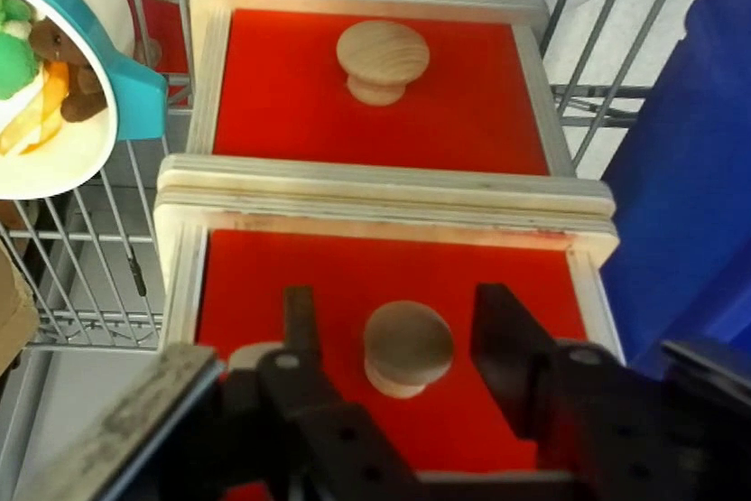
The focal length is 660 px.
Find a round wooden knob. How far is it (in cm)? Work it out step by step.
Pixel: (383, 52)
Endpoints: (346, 72), (426, 46)
Size in the image = sqrt((426 - 346)^2 + (72 - 46)^2) = 84 px
Actual size: about 3.1 cm
Depth = focal length * actual size / size in the image = 660 * 3.1 / 84 = 24.4 cm
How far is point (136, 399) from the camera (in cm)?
11.2
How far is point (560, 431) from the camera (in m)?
0.109
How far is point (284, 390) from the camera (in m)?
0.117
